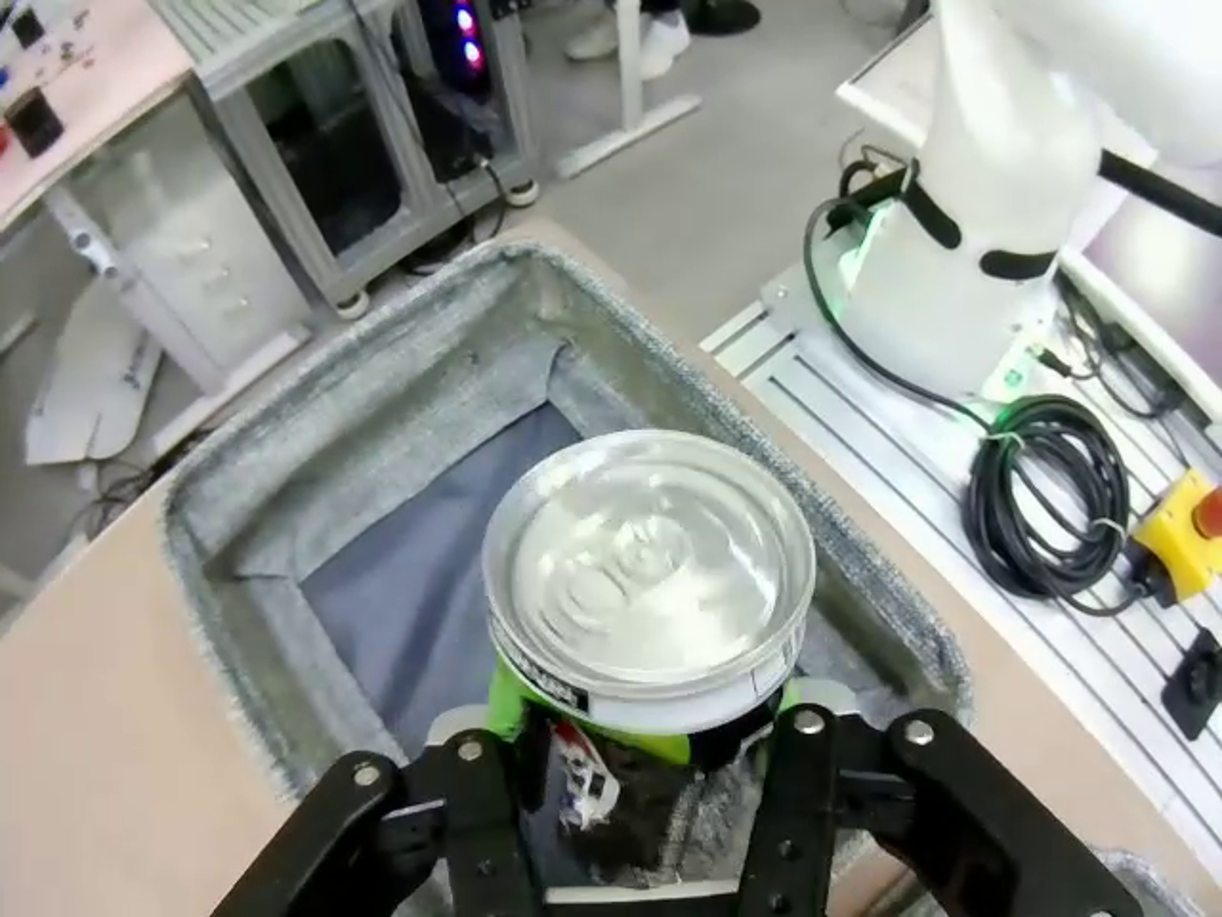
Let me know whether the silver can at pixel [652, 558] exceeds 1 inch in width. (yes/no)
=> Yes
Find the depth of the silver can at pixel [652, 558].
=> 4.4 inches
